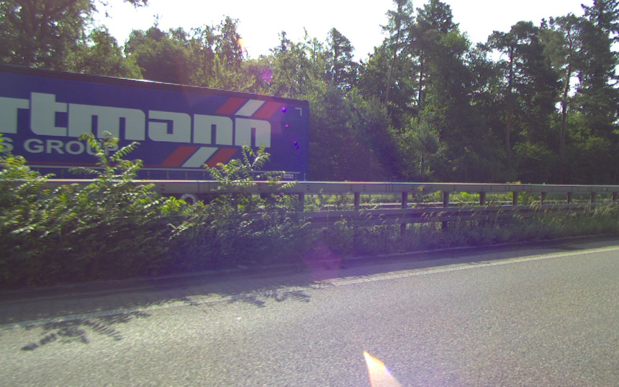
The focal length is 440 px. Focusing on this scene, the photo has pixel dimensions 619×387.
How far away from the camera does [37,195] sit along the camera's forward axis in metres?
5.91

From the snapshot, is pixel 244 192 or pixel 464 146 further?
pixel 464 146

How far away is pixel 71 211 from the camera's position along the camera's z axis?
19.1 ft

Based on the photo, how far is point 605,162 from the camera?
62.2 metres

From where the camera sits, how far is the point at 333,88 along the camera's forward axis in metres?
37.2

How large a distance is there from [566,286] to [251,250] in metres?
4.58

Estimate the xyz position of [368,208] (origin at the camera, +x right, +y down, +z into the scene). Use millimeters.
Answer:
(1174, 291, 8762)

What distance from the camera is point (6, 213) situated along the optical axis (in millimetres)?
5274

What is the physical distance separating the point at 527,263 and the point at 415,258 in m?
1.97

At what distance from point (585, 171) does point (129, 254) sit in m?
68.8

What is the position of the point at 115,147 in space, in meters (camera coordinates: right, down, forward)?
(-2.78, -0.64, 6.23)

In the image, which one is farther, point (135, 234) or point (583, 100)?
point (583, 100)

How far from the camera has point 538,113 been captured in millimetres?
52885

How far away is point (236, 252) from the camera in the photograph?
6559 millimetres

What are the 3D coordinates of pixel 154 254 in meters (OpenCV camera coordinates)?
(-2.12, 0.81, 5.99)

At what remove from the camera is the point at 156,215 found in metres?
6.29

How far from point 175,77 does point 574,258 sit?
179 feet

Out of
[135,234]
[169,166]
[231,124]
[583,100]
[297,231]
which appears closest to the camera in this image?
[135,234]

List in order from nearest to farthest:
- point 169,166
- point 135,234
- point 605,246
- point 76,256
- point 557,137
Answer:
1. point 76,256
2. point 135,234
3. point 605,246
4. point 169,166
5. point 557,137

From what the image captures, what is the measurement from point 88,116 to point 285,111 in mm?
6250

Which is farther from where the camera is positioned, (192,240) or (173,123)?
(173,123)

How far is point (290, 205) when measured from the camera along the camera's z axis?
8.73 metres

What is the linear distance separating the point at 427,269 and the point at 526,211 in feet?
18.2
